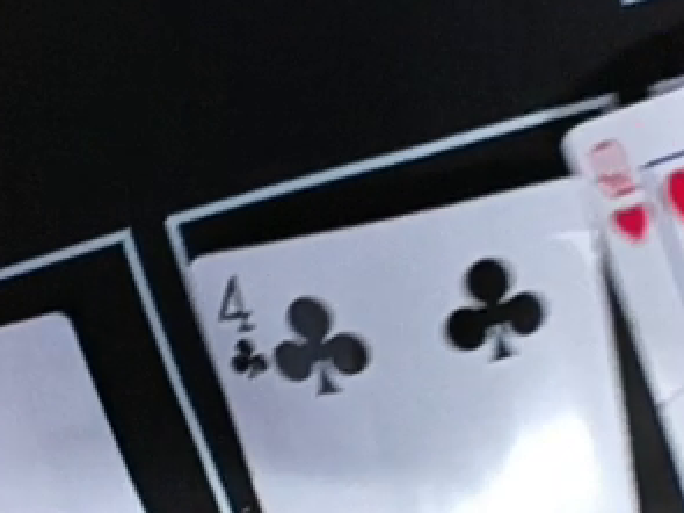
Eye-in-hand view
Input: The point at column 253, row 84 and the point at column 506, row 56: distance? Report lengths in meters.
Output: From the point at column 253, row 84 to the point at column 506, row 56 it is 0.037 meters.
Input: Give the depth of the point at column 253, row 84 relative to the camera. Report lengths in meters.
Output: The depth of the point at column 253, row 84 is 0.115 meters.
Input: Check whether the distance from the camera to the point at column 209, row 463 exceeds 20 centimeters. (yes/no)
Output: no
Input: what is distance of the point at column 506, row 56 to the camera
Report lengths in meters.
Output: The point at column 506, row 56 appears at a camera distance of 0.110 meters.
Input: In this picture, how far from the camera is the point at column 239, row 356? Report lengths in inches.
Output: The camera sees the point at column 239, row 356 at a depth of 4.8 inches.
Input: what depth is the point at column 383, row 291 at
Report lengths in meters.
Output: The distance from the camera to the point at column 383, row 291 is 0.115 meters.
